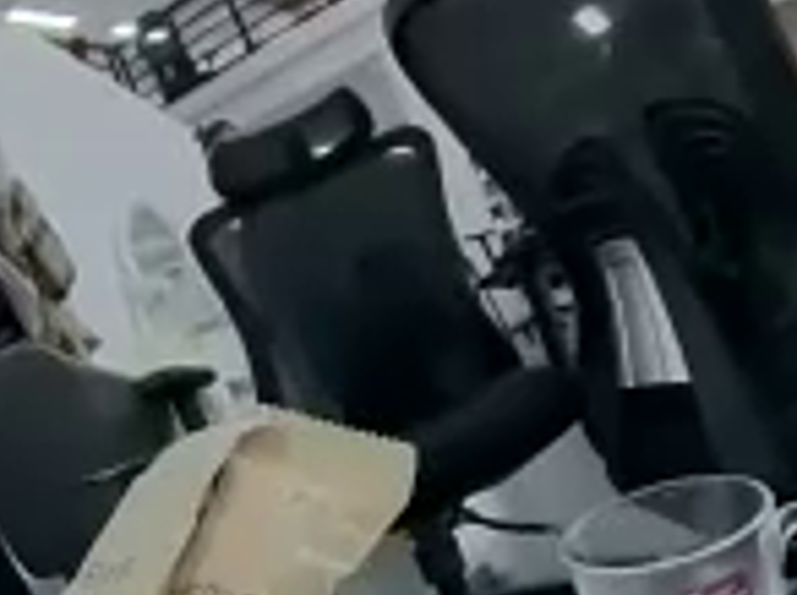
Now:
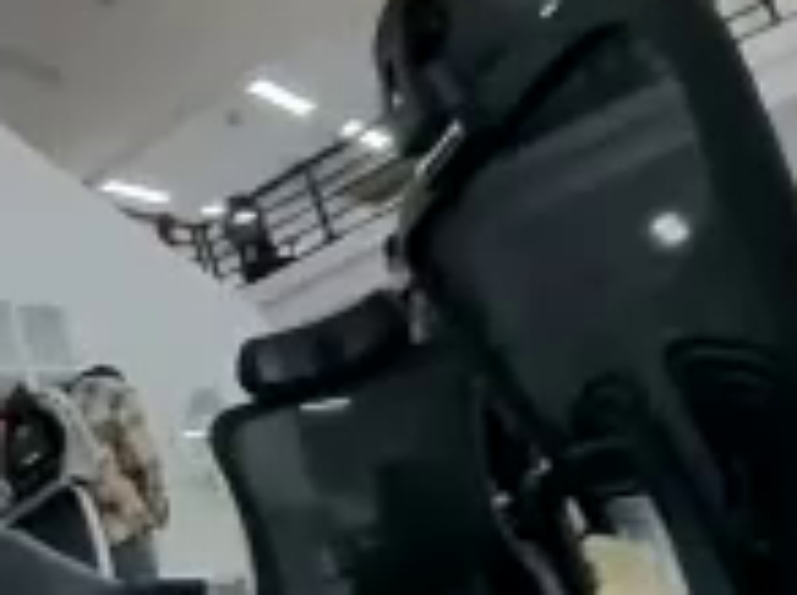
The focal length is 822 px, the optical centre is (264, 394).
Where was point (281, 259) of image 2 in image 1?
[200, 74]
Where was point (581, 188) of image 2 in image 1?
out of view
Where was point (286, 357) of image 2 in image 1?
[257, 160]
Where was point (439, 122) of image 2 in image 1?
out of view
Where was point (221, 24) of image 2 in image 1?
out of view
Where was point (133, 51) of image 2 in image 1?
out of view
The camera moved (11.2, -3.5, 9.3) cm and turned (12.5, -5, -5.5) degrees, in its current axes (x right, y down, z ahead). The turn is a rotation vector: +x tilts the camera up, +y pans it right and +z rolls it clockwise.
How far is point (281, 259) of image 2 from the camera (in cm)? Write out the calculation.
Same point in image 1: (200, 74)
Lens distortion: too large to triangulate
Depth by eye ≈ 653.6 cm
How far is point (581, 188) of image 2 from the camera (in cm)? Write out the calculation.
Same point in image 1: out of view, so can't triangulate
Depth by eye ≈ 62.9 cm
